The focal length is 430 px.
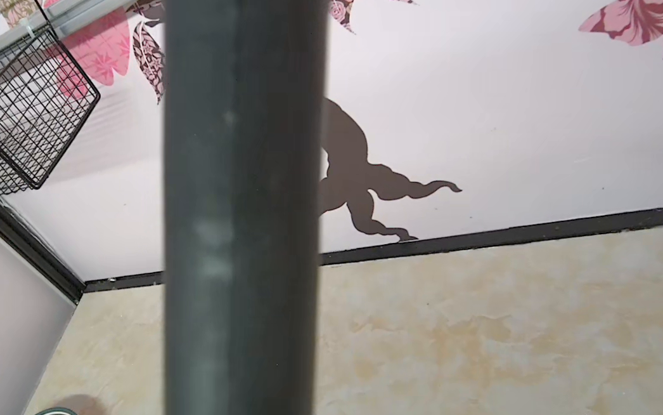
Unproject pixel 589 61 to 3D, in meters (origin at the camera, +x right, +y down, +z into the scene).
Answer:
(0.236, -0.130, 0.481)

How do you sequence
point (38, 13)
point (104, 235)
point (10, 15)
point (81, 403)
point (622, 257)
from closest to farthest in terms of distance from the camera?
point (38, 13), point (10, 15), point (622, 257), point (81, 403), point (104, 235)

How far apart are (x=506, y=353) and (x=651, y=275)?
0.509ft

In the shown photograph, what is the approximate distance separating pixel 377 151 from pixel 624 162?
0.256m

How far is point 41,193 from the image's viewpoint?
0.625m

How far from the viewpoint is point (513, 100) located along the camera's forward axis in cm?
50.7

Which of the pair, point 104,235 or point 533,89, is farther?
point 104,235

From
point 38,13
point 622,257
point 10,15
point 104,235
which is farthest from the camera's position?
point 104,235

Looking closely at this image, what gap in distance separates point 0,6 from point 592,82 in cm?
62.4

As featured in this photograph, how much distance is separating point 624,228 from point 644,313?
0.112 m

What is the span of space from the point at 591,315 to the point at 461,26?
0.294 metres

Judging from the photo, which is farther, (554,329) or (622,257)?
(622,257)

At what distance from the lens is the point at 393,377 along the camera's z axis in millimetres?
493

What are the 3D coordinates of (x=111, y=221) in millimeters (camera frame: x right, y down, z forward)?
(-373, 21, 657)

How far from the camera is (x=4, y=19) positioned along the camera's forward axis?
0.411m

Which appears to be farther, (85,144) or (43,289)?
(43,289)

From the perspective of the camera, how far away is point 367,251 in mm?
644

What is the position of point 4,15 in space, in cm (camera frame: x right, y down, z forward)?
(-36.4, -20.2, 40.9)

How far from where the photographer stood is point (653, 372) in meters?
0.444

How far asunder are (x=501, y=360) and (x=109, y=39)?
532mm

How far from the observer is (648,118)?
51.8cm

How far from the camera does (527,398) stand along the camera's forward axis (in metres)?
0.451

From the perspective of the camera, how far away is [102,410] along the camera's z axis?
0.558 metres
